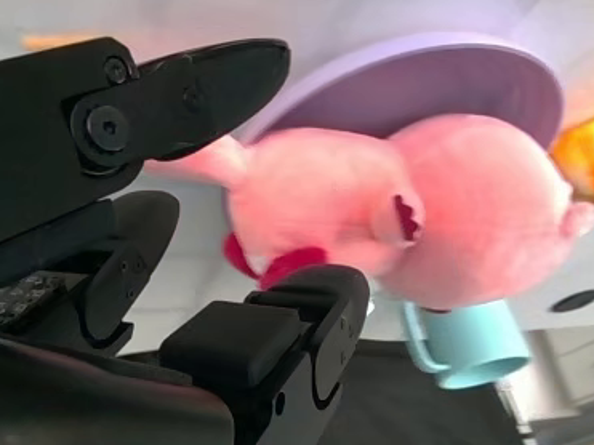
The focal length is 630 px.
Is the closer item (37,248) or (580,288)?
(37,248)

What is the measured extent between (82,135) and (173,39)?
0.684 feet

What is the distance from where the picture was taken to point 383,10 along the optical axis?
0.30 meters

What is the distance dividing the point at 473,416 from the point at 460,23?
942 mm

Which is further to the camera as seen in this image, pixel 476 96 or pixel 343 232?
pixel 476 96

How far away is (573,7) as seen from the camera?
0.33 metres

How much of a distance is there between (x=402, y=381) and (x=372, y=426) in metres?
0.10

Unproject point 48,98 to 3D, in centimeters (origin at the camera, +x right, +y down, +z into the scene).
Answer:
(-3.3, -1.7, 8.4)

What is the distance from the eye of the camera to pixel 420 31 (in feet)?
1.03

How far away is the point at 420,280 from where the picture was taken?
0.32 metres

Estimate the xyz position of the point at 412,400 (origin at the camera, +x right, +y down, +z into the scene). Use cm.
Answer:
(19.3, 30.0, 106.0)

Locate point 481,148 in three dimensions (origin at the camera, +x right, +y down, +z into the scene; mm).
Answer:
(85, -34, 302)

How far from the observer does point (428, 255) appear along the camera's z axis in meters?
0.30

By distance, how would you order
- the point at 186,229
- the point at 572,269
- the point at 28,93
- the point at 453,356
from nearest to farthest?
the point at 28,93 < the point at 186,229 < the point at 453,356 < the point at 572,269

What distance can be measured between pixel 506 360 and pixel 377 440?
0.52 m

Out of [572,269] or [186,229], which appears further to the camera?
[572,269]

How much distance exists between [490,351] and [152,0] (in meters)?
0.38

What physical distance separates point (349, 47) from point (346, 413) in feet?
2.54

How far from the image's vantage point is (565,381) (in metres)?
2.13

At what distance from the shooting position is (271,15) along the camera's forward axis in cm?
28.5

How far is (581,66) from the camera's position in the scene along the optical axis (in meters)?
0.37

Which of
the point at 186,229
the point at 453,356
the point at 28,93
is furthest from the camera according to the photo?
the point at 453,356

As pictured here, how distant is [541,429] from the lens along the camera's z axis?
7.006ft
